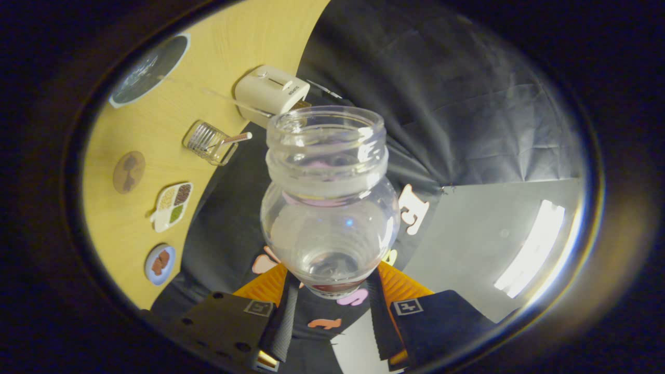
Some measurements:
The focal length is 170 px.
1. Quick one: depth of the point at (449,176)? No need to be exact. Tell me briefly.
Somewhere near 1093 mm.
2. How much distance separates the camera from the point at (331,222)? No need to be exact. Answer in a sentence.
Its depth is about 67 mm.
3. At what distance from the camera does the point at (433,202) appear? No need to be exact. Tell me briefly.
Looks like 1203 mm.
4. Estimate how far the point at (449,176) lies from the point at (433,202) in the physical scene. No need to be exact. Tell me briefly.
Just about 274 mm.
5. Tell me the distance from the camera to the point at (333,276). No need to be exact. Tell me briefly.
Maybe 75 mm.
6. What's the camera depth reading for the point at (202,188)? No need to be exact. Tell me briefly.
Looks like 487 mm.
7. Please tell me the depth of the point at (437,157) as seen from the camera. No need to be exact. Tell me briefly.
Around 974 mm.
